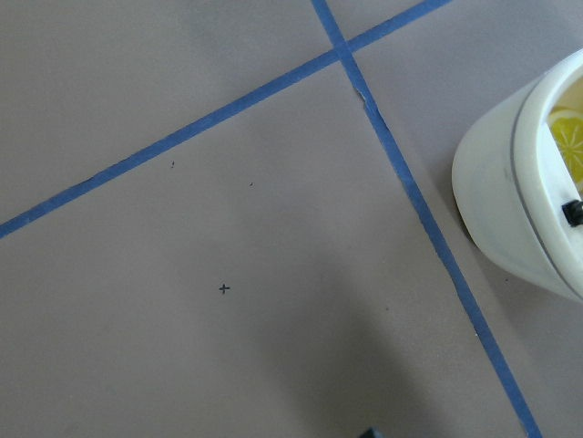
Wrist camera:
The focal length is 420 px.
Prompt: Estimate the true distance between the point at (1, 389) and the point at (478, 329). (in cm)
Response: 38.6

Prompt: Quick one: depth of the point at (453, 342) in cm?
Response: 33.0

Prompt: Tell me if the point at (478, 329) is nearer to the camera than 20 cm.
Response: nope

